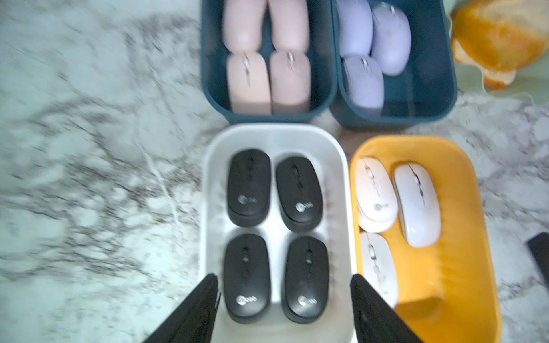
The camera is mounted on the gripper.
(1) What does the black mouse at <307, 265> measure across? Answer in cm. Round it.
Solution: around 5 cm
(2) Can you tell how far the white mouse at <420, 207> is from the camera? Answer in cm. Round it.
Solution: around 26 cm
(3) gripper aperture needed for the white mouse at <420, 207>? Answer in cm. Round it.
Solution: around 6 cm
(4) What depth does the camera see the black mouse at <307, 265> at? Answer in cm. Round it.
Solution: around 23 cm
